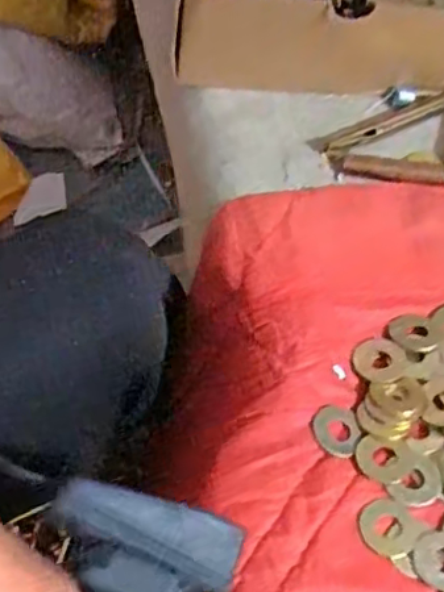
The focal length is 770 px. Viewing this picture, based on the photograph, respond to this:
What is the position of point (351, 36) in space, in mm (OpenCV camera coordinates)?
(71, -144, 450)

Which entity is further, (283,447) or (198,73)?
(198,73)

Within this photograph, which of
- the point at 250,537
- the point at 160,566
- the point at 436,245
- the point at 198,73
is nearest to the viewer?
the point at 160,566

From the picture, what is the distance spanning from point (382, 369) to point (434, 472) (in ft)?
0.181

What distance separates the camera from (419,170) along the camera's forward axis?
1.460ft

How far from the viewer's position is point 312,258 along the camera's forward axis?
0.401 meters

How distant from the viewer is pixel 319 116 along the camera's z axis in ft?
1.558

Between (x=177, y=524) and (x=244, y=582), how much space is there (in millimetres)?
65

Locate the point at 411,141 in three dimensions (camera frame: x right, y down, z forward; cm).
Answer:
(10.9, -8.8, 46.6)

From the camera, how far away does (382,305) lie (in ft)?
1.285

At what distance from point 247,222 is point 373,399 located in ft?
0.386

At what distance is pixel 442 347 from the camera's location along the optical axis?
0.380 meters

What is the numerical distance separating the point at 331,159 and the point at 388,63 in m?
0.067

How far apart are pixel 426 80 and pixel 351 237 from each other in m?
0.127

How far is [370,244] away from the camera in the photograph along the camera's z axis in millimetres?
414

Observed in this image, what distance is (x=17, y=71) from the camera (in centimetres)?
98.1

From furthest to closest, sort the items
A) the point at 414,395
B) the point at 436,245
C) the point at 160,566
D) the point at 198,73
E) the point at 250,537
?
1. the point at 198,73
2. the point at 436,245
3. the point at 414,395
4. the point at 250,537
5. the point at 160,566

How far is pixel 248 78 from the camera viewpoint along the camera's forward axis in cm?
47.2

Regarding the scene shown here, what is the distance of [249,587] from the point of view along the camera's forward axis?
313 mm

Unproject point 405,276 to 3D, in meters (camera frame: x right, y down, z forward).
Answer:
(0.093, -0.009, 0.404)

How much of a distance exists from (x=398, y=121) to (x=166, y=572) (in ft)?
1.034

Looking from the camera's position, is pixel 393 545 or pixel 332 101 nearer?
pixel 393 545

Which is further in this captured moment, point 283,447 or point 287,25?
point 287,25
